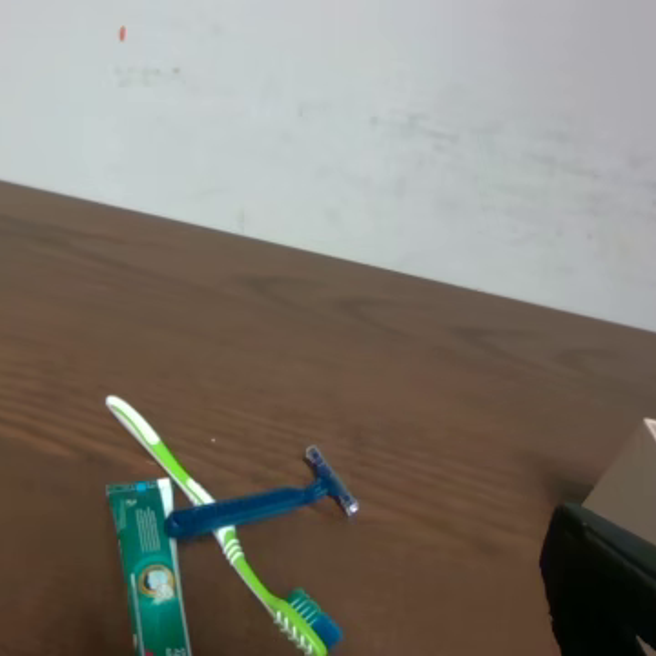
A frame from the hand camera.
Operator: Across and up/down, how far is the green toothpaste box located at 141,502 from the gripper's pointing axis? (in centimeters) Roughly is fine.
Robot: Go 5 centimeters left and 13 centimeters down.
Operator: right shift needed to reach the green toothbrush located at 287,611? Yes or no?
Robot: Yes.
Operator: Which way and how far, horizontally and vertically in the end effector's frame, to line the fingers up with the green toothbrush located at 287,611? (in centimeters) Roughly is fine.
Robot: Shift 2 centimeters right and 15 centimeters down.
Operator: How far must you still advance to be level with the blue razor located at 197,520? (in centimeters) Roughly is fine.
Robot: Around 14 centimeters to go.
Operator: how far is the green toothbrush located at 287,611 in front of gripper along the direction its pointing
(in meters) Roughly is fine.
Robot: The green toothbrush located at 287,611: 0.11 meters.
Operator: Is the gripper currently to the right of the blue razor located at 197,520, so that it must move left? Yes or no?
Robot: Yes.
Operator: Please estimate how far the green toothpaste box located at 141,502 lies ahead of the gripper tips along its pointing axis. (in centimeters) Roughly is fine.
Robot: Estimated 15 centimeters.
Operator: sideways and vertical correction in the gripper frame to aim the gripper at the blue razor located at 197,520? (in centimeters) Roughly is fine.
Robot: It's 2 centimeters left and 14 centimeters down in the gripper's frame.
